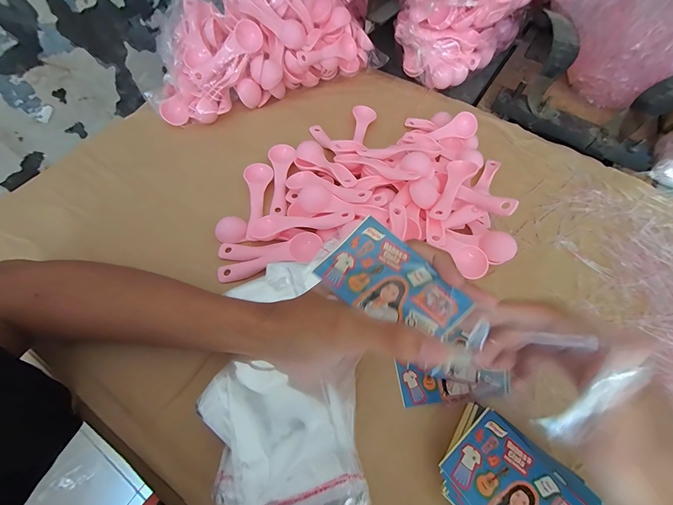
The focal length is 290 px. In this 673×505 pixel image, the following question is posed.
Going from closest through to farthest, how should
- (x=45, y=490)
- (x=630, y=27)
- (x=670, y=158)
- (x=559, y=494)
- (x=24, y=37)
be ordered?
(x=559, y=494), (x=630, y=27), (x=670, y=158), (x=24, y=37), (x=45, y=490)

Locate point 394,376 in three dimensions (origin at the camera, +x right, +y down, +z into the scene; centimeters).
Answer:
(5.2, 11.3, 26.1)

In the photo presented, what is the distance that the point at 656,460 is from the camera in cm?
13.0

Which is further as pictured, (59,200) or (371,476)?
(59,200)

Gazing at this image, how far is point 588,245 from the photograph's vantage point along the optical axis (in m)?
0.35

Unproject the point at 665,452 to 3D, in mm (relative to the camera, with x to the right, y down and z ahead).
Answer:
(147, 89, 129)

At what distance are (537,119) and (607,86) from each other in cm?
12.7

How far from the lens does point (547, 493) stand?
0.657 ft

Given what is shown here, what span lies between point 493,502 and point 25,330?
1.224 feet

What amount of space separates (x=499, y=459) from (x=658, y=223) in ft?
1.28

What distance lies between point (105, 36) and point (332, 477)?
41.06 inches

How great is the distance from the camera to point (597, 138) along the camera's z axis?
434mm

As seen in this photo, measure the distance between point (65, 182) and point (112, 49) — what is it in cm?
66.4

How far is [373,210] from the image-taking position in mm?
306

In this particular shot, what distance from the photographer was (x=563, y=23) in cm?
42.5

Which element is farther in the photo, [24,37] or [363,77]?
[24,37]

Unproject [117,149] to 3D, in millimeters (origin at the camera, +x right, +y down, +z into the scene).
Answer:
(-280, -131, 369)

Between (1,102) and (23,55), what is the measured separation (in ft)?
0.38

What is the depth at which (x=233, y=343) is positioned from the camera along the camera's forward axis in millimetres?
213

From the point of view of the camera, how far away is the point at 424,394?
256 millimetres

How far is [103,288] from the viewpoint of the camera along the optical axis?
0.746 ft

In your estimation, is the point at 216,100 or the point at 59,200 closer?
the point at 59,200

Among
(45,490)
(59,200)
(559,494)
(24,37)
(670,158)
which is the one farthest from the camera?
(45,490)
